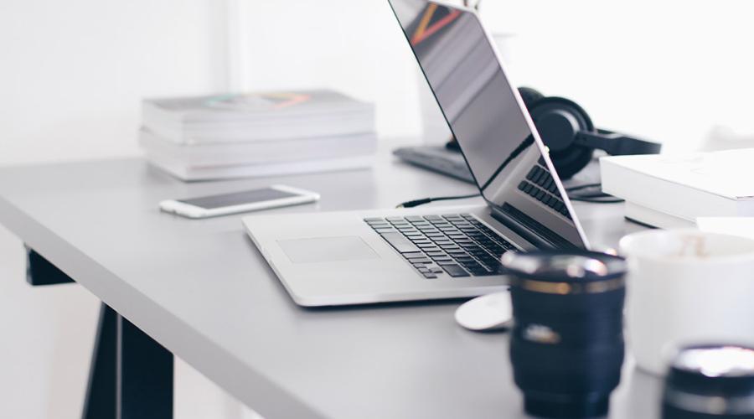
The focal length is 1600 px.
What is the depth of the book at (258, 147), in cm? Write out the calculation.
Endpoints: (143, 147), (375, 151)
Real size ≈ 30.7 cm
Apparent size = √((375 − 143)² + (151 − 147)²) = 232 px
Distance from the camera = focal length × real size ÷ apparent size = 1600 × 30.7 ÷ 232 = 211.7 cm
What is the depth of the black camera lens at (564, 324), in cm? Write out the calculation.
Endpoints: (564, 251), (564, 418)
Real size ≈ 11.7 cm
Apparent size = 418 − 251 = 167 px
Distance from the camera = focal length × real size ÷ apparent size = 1600 × 11.7 ÷ 167 = 112.1 cm
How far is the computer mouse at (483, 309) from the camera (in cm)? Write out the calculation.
Endpoints: (453, 316), (512, 309)
Real size ≈ 5.0 cm
Apparent size = √((512 − 453)² + (316 − 309)²) = 59 px
Distance from the camera = focal length × real size ÷ apparent size = 1600 × 5.0 ÷ 59 = 135.6 cm
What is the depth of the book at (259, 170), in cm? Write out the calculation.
Endpoints: (150, 164), (371, 166)
Real size ≈ 29.3 cm
Apparent size = √((371 − 150)² + (166 − 164)²) = 221 px
Distance from the camera = focal length × real size ÷ apparent size = 1600 × 29.3 ÷ 221 = 212.1 cm
